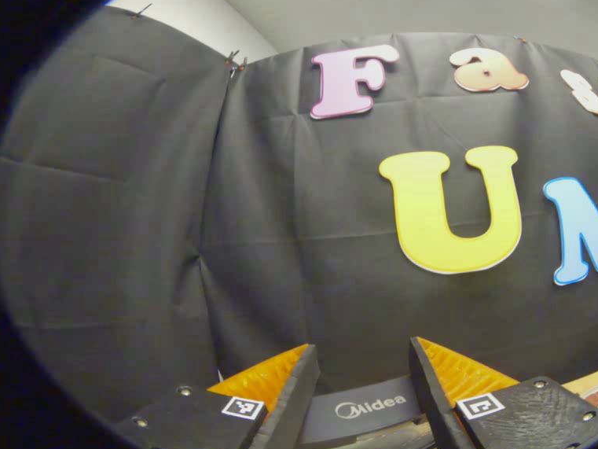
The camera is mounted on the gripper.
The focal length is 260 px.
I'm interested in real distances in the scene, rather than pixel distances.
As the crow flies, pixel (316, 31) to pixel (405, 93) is 233.0 centimeters.
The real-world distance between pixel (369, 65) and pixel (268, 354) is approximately 107.2 centimeters.
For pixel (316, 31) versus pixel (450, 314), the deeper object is pixel (316, 31).
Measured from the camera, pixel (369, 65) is 66.1 centimeters away.
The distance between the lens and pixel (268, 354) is 63.6 centimeters.
